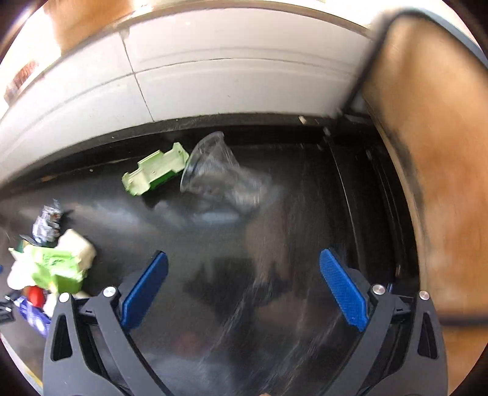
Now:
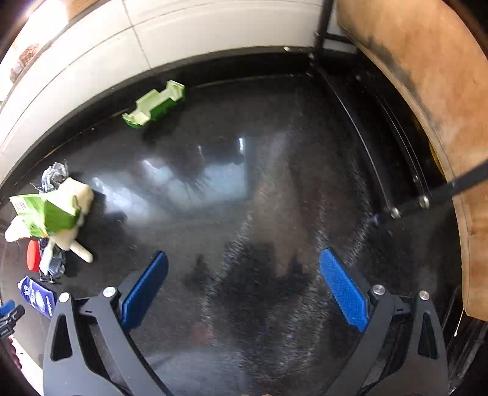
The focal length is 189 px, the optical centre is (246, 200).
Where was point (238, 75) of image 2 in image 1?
[247, 142]
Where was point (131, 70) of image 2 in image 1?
[133, 120]
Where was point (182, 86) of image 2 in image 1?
[187, 155]
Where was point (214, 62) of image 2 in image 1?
[223, 128]
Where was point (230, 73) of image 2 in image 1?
[238, 140]
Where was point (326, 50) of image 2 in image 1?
[342, 123]
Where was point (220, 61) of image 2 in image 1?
[230, 129]
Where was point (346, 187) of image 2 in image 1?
hidden
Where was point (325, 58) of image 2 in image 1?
[339, 131]
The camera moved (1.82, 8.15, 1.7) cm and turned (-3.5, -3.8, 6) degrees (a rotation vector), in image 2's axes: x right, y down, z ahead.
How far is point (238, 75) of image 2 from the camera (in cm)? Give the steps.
In image 1: (247, 142)
Lens distortion: too large to triangulate
Estimated depth: about 21.6 cm
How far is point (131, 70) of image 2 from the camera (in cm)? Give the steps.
In image 1: (133, 120)
Lens distortion: too large to triangulate
Estimated depth: about 17.8 cm
